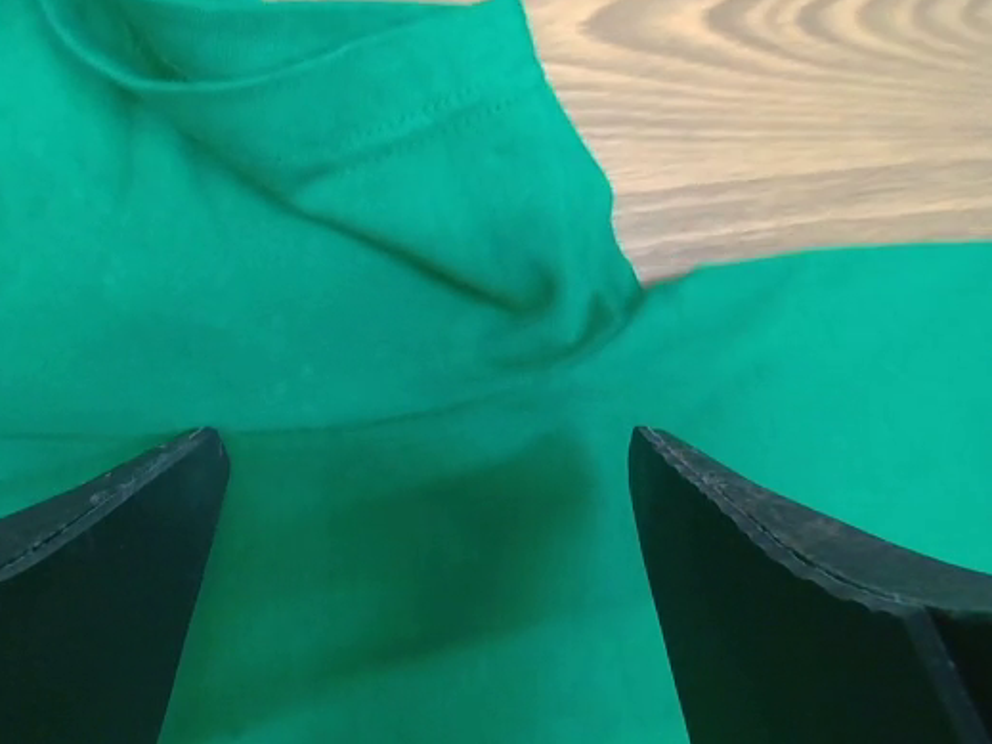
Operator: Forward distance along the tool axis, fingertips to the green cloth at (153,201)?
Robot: 3.9 cm forward.
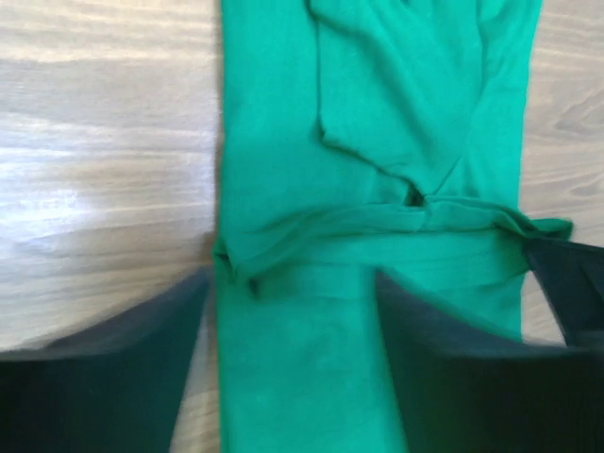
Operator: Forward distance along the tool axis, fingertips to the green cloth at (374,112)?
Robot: 11.9 cm forward.
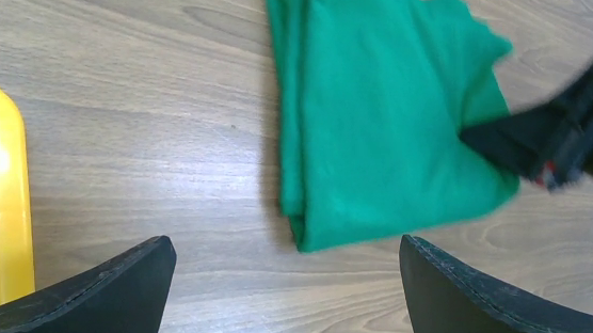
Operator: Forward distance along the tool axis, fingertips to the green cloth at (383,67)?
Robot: 21.2 cm forward.
